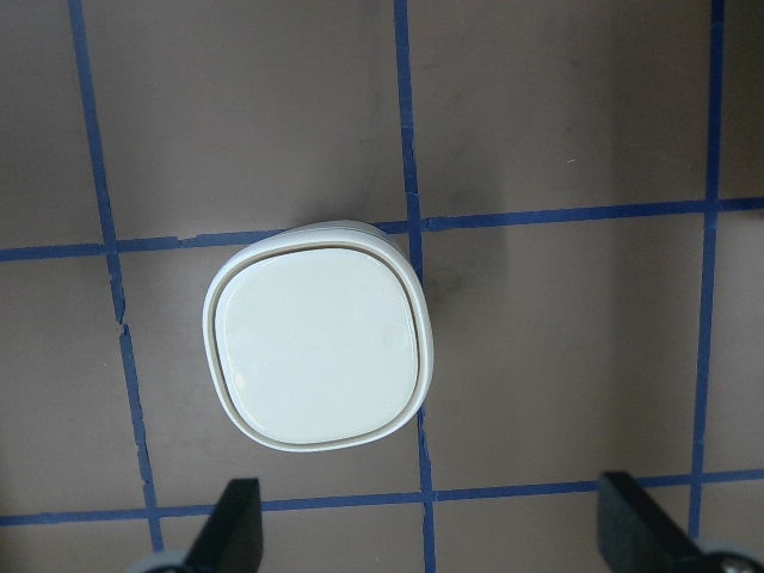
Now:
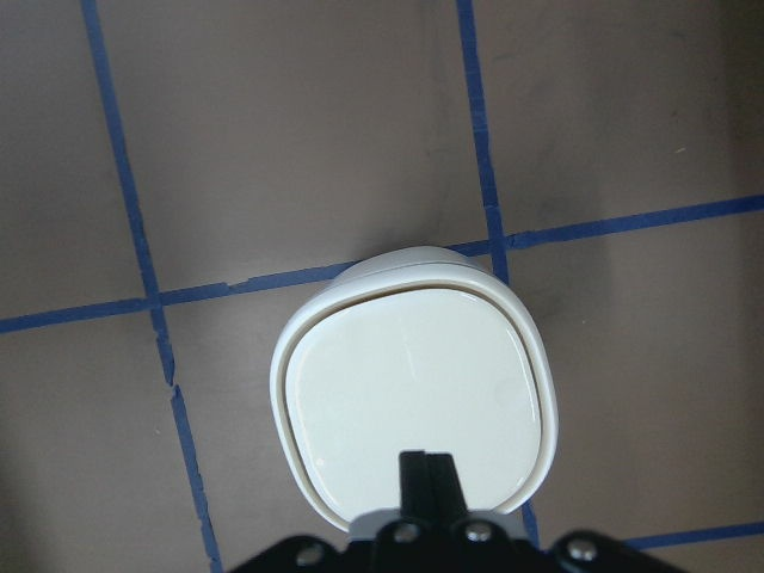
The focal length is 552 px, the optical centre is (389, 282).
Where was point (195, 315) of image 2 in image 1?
[147, 263]
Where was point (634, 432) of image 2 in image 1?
[517, 394]
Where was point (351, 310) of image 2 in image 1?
[272, 260]
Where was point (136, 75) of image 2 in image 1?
[111, 46]
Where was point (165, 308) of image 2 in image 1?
[120, 254]
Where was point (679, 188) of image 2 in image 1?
[568, 192]
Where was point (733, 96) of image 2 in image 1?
[617, 119]
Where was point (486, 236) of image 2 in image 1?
[405, 218]
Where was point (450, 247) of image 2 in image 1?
[374, 224]
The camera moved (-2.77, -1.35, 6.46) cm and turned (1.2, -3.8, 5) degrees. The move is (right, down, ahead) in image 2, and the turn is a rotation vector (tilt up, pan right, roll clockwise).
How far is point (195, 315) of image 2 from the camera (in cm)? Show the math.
Match in image 1: (147, 263)
Lens distortion: small
Without the rotation = (147, 263) rotated by (-1.2, 3.8, -5) degrees = (189, 294)
Parallax in y = 294 - 315 = -21 px
Pixels from centre = 294 - 282 = 12 px
Depth = (focal length · move down - pixels from centre · move ahead) / parallax = (552 · (-1.35) - 12 · 6.46) / (-21) = (-745.2 - 77.52) / (-21) = -822.72 / (-21) = 39.2 cm
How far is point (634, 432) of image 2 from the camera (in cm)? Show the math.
Match in image 1: (517, 394)
Lens distortion: small
Without the rotation = (517, 394) rotated by (-1.2, 3.8, -5) degrees = (567, 395)
Parallax in x = 567 - 634 = -67 px
Pixels from centre = 567 - 389 = 178 px
Depth = (focal length · move right - pixels from centre · move ahead) / parallax = (552 · (-2.77) - 178 · 6.46) / (-67) = (-1529.04 - 1149.88) / (-67) = -2678.92 / (-67) = 40.0 cm
